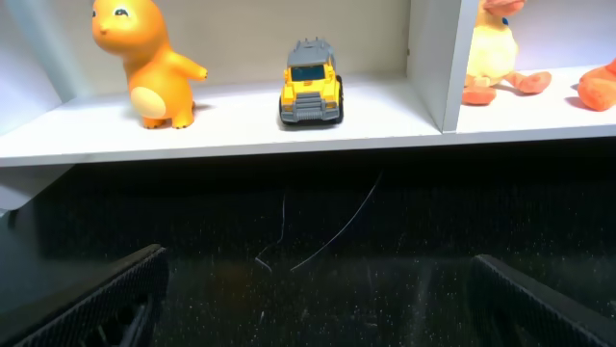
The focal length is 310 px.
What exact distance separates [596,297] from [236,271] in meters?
0.293

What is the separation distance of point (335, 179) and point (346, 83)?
13.5cm

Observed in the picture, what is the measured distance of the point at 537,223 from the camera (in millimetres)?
304

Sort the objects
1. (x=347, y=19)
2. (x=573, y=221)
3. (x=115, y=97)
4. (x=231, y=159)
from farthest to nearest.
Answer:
(x=115, y=97) → (x=231, y=159) → (x=347, y=19) → (x=573, y=221)

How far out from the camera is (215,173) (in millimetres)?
440

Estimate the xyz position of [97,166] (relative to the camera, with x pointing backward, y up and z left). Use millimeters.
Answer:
(-495, 13, 328)

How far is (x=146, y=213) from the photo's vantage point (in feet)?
1.255

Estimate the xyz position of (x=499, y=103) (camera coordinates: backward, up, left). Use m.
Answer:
(-0.331, 0.075, -0.210)

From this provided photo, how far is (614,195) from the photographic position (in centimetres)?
32.3

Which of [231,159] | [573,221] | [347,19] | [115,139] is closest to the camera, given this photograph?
[573,221]

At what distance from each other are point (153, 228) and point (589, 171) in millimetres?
508

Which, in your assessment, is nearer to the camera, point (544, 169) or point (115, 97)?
point (544, 169)

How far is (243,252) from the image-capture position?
312 mm

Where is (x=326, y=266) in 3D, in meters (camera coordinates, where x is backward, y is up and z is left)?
(-0.288, -0.085, -0.022)

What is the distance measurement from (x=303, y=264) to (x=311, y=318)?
2.15 inches

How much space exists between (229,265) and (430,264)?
18.6 cm

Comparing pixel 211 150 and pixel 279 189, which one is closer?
pixel 211 150

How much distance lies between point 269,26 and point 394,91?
19.4cm

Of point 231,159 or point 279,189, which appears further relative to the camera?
point 231,159

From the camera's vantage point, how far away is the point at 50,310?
2.37 inches

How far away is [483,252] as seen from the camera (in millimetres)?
283

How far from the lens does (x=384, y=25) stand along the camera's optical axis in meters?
0.419

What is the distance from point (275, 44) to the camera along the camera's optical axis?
444mm
